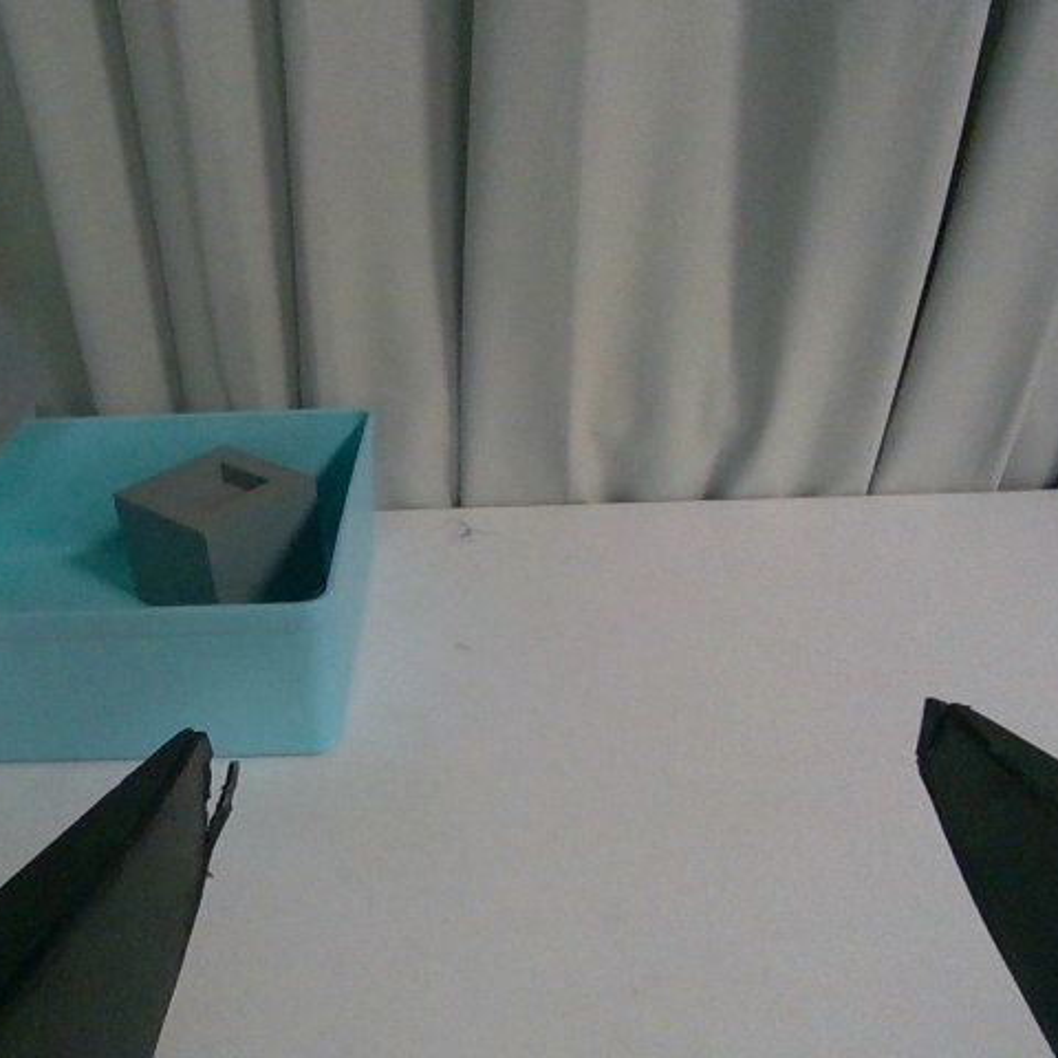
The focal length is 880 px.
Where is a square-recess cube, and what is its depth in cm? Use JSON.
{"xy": [217, 527], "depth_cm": 50.1}
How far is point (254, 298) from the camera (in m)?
0.595
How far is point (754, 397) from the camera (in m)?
0.649
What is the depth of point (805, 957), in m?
0.358
